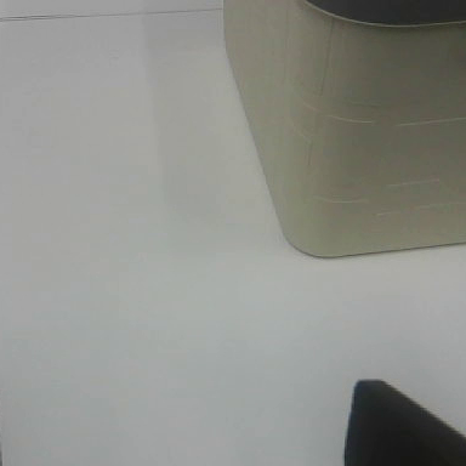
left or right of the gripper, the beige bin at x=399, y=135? Looks like right.
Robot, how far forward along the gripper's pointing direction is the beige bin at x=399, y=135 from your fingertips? 24.4 centimetres.
